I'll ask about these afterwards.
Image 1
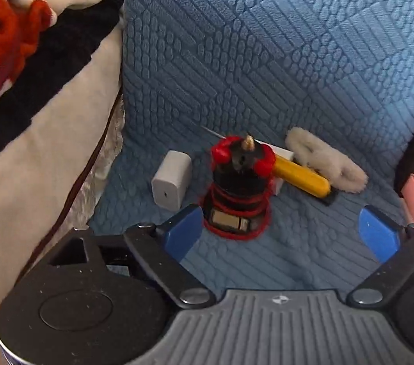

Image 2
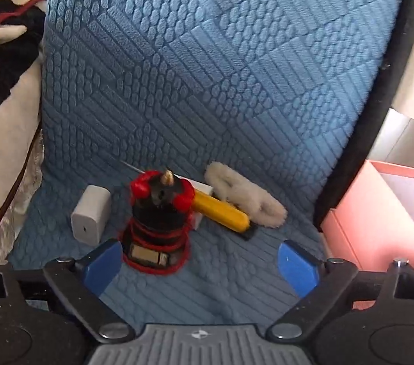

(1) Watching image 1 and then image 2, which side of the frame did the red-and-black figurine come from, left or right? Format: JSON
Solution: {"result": "right"}
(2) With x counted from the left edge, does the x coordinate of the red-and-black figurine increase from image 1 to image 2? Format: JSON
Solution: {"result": "no"}
